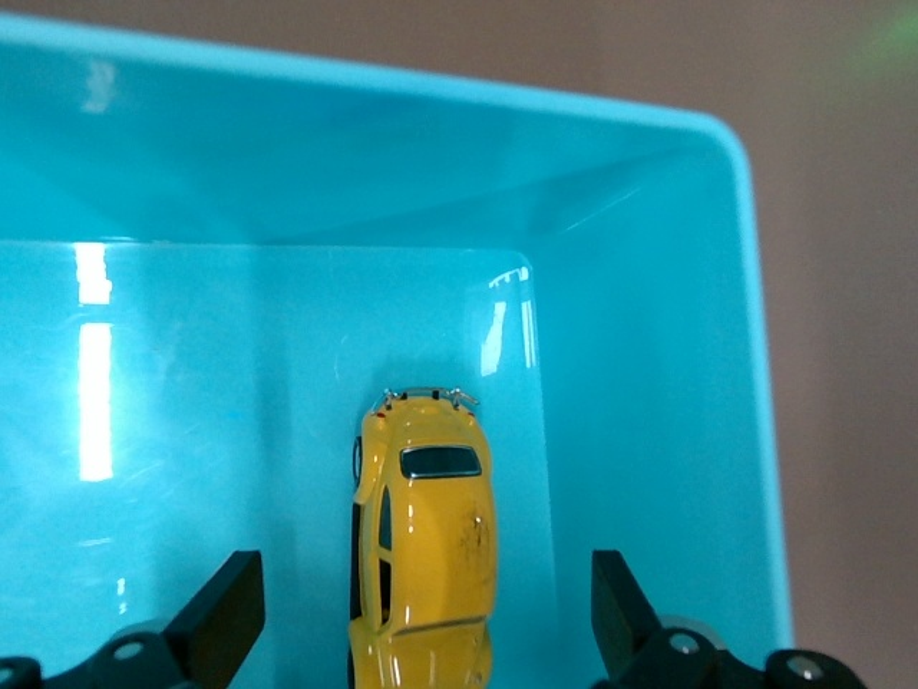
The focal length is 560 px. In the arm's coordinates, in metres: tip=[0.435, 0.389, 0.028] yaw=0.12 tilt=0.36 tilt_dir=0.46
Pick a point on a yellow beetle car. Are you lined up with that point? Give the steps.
Yellow beetle car: pixel (425, 524)
Going straight down, the gripper lands at: (428, 561)
Error right in the image: about -0.002 m
Error up in the image: about 0.012 m
Image right, in the arm's axes = (cos(yaw), sin(yaw)) = (cos(0.12), sin(0.12)) = (0.993, 0.120)
Image up, in the arm's axes = (-sin(yaw), cos(yaw)) = (-0.120, 0.993)
Move = error right * image right + error up * image up = -0.002 * (0.993, 0.120) + 0.012 * (-0.120, 0.993) = (-0.003, 0.012) m
Target = tip + move = (0.435, 0.389) + (-0.003, 0.012) = (0.432, 0.401) m
Distance to move = sqrt((-0.003)^2 + 0.012^2) = 0.012 m
Lined up (within 0.02 m)? 0.012 < 0.02, so yes
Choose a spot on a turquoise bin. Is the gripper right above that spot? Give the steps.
Turquoise bin: pixel (253, 240)
Going straight down, the gripper lands at: (428, 561)
Error right in the image: about -0.048 m
Error up in the image: about 0.100 m
Image right, in the arm's axes = (cos(yaw), sin(yaw)) = (cos(0.12), sin(0.12)) = (0.993, 0.120)
Image up, in the arm's axes = (-sin(yaw), cos(yaw)) = (-0.120, 0.993)
Move = error right * image right + error up * image up = -0.048 * (0.993, 0.120) + 0.100 * (-0.120, 0.993) = (-0.060, 0.094) m
Target = tip + move = (0.435, 0.389) + (-0.060, 0.094) = (0.375, 0.483) m
Distance to move = sqrt((-0.060)^2 + 0.094^2) = 0.112 m
Lined up (within 0.02 m)? 0.112 >= 0.02, so no
